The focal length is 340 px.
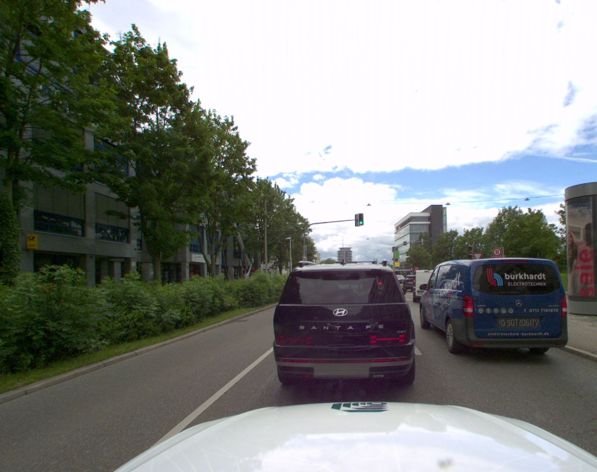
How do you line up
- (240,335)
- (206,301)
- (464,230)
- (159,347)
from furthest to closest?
1. (464,230)
2. (206,301)
3. (240,335)
4. (159,347)

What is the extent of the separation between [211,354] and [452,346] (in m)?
4.91

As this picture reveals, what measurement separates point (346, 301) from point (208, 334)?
295 inches

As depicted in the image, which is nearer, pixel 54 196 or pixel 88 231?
pixel 54 196

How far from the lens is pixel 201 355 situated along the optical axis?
24.0 ft

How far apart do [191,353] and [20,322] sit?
110 inches

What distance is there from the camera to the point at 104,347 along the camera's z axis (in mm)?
6978

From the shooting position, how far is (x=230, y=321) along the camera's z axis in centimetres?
1319

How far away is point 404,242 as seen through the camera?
45.5 m

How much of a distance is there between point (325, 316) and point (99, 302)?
663 centimetres

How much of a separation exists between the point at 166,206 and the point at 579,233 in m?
21.4

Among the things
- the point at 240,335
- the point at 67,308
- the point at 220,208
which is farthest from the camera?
the point at 220,208

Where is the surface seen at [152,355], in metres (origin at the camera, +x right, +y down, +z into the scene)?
(-3.09, 2.59, 7.75)

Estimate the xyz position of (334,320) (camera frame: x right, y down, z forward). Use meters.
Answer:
(0.43, 0.96, 3.82)

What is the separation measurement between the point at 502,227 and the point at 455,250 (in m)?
10.1

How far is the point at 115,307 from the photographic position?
9.24m

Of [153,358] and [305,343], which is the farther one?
[153,358]

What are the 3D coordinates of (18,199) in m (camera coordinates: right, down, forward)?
(-9.14, -1.10, 13.31)

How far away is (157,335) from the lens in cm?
988

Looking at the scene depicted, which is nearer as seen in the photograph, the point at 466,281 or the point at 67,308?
the point at 466,281

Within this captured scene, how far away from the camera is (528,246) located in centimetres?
3698

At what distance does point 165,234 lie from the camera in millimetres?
19739

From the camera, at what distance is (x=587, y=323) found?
841 centimetres
